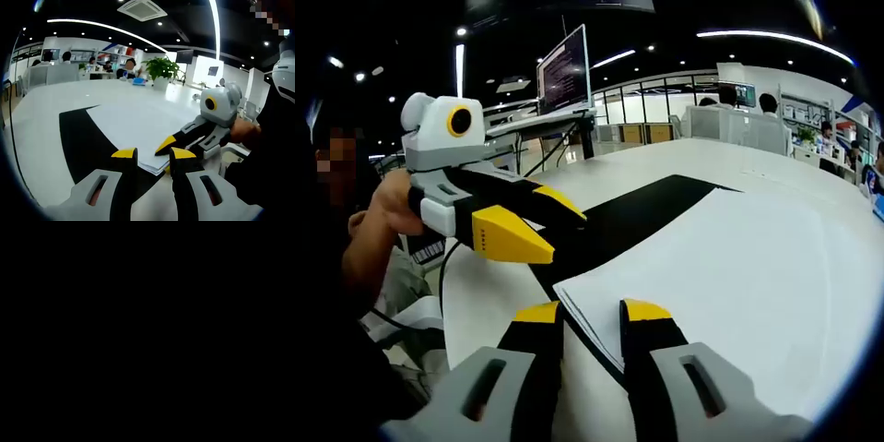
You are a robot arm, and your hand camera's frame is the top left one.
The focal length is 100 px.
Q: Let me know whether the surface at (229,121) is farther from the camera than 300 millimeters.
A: Nope
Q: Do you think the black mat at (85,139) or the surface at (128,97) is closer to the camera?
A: The black mat at (85,139) and the surface at (128,97) differ in depth, and the closer of them is the black mat at (85,139).
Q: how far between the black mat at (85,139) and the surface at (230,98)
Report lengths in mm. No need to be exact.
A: Measured point to point, the black mat at (85,139) and the surface at (230,98) are 292 millimeters apart.
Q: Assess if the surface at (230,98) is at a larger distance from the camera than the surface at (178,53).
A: Nope
